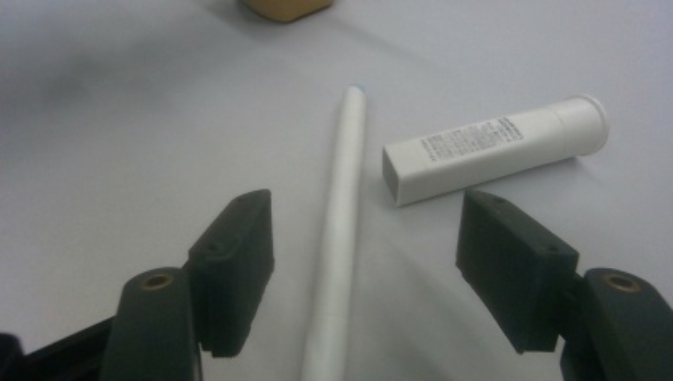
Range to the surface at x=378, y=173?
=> 6 inches
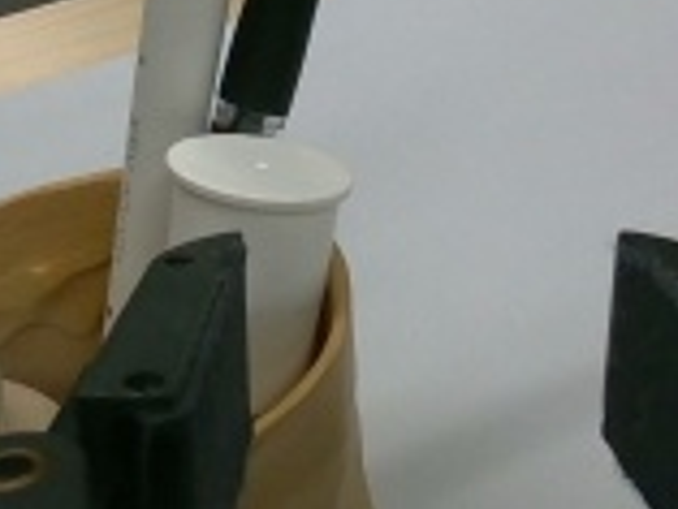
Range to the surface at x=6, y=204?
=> 6 inches
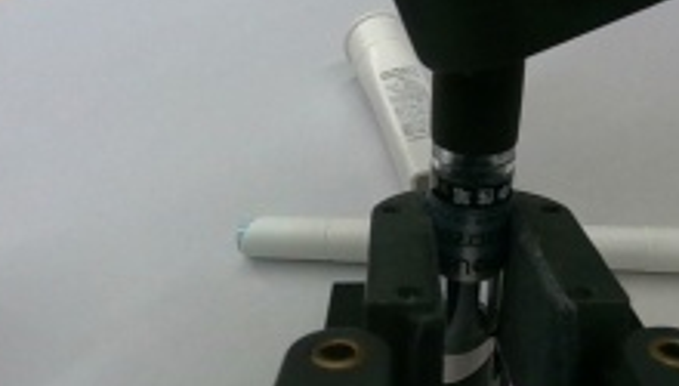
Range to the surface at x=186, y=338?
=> 8 inches
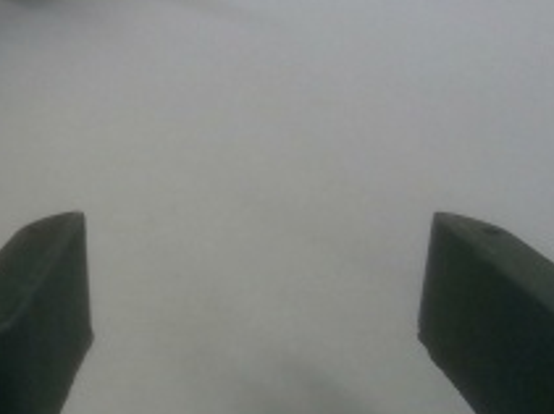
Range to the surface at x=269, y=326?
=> 6 inches
